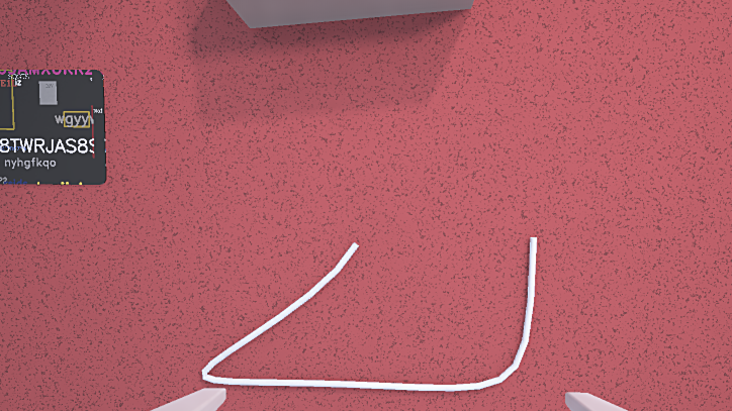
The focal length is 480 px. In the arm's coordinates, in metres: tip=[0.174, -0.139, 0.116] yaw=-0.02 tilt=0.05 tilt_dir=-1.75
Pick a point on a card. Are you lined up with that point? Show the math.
Card: pixel (34, 127)
Going straight down, the gripper lands at: (397, 327)
Gap right in the picture ~ -0.173 m
Gap up in the picture ~ 0.094 m
Picture right, in the arm's axes = (cos(yaw), sin(yaw)) = (cos(-0.02), sin(-0.02)) = (1.000, -0.020)
Picture up, in the arm's axes = (-sin(yaw), cos(yaw)) = (0.020, 1.000)
Move = gap right * picture right + gap up * picture up = -0.173 * (1.000, -0.020) + 0.094 * (0.020, 1.000) = (-0.171, 0.097) m
Target = tip + move = (0.174, -0.139) + (-0.171, 0.097) = (0.003, -0.042) m
Distance to move = sqrt((-0.171)**2 + 0.097**2) = 0.197 m
Lined up (within 0.02 m)? 0.197 >= 0.02, so no
